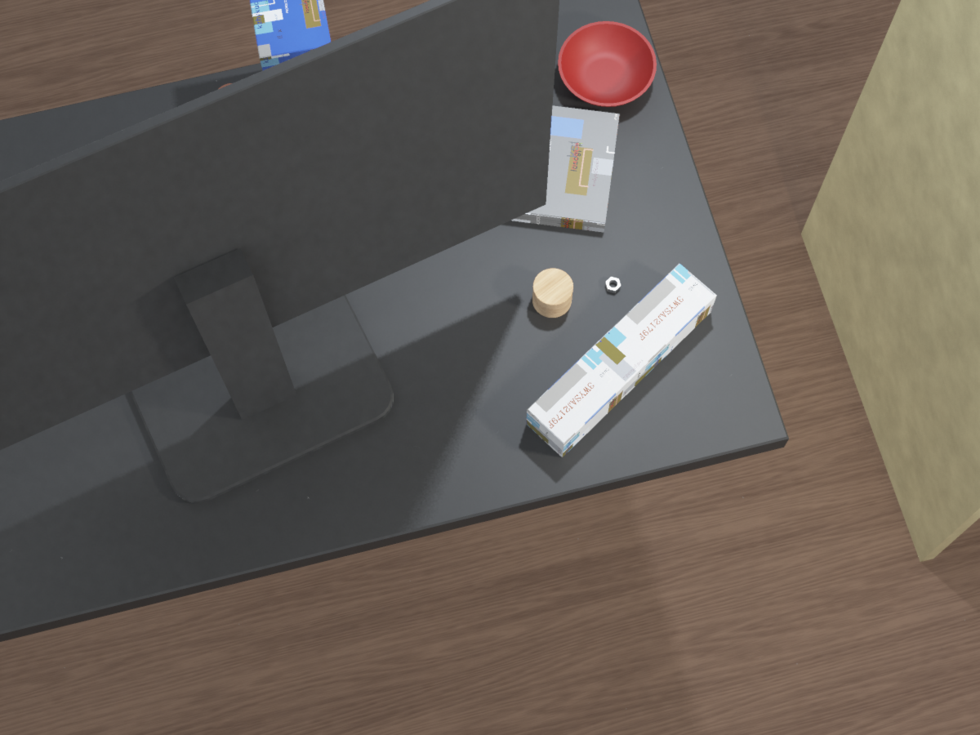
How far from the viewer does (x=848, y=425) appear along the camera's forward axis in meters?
2.25

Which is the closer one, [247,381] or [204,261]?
[204,261]

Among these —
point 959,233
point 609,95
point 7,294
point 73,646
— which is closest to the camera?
point 7,294

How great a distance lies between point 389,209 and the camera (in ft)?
4.03

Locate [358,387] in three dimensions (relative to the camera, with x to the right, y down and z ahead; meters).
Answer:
(-0.122, 0.019, 1.410)

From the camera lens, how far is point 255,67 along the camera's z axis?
154.4 cm

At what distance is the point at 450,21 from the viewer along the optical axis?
1025mm

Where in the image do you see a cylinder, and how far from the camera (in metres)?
(552,292), 1.420 metres

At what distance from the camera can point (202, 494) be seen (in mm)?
1374

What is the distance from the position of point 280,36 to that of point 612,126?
0.34 metres

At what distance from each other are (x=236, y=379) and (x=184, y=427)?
0.11 metres

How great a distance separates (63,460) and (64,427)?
0.03m

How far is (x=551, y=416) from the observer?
1.37 m

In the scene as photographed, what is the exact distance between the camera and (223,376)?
129.5 cm

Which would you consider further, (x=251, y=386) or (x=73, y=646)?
(x=73, y=646)

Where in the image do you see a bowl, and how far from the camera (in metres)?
[607,64], 1.539 metres

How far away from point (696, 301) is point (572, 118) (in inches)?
9.22

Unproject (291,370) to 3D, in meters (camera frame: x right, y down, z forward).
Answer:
(-0.185, 0.003, 1.416)

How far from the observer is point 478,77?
3.638 feet
